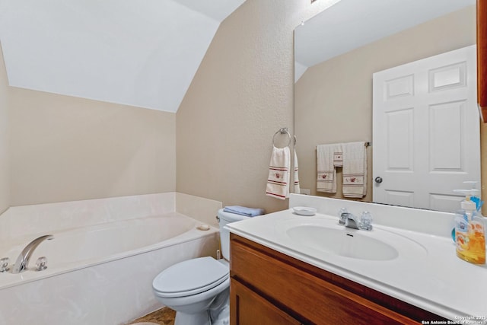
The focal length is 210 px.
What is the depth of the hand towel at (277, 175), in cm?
144.0
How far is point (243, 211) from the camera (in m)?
1.60
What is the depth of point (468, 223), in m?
0.65
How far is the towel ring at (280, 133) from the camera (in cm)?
150.5
